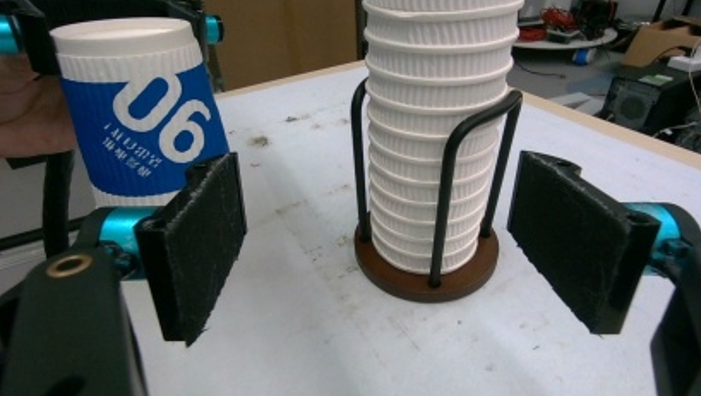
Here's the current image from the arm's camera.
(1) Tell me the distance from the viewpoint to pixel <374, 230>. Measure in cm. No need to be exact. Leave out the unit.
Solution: 26
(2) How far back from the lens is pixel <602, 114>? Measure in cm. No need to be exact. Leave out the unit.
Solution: 149
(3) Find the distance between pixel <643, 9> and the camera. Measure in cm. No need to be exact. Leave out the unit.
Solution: 294
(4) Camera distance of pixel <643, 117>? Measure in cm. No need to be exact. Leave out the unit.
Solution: 136
